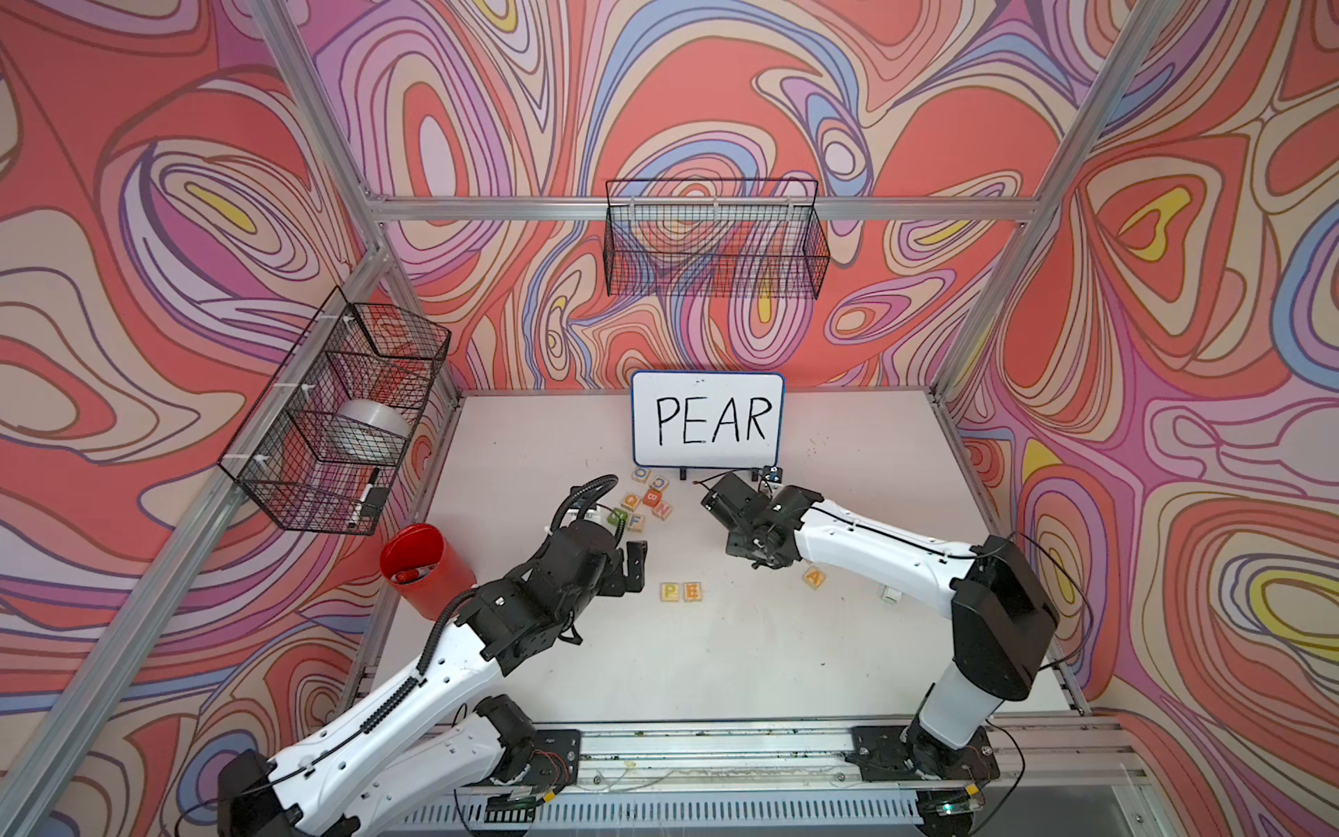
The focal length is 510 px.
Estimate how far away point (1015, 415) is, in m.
1.00
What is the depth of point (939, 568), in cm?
48.6
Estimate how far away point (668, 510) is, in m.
1.01
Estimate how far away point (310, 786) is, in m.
0.40
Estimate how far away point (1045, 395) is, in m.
0.92
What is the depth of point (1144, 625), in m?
0.73
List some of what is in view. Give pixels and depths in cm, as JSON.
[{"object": "aluminium base rail", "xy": [792, 780], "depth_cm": 73.8}, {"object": "white tape roll", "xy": [364, 429], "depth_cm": 70.7}, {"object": "red plastic cup", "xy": [413, 555], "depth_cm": 81.8}]
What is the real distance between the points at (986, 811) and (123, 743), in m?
1.02
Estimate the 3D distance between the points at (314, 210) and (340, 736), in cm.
76.2
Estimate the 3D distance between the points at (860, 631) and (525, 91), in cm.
103.0
